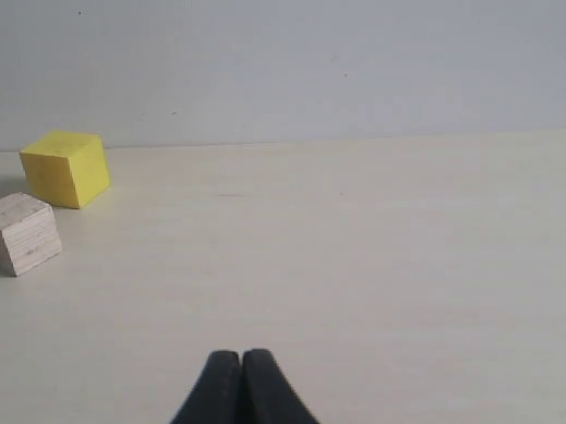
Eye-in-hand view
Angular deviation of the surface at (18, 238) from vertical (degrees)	1
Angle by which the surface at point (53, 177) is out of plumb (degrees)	0
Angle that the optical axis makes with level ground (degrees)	30
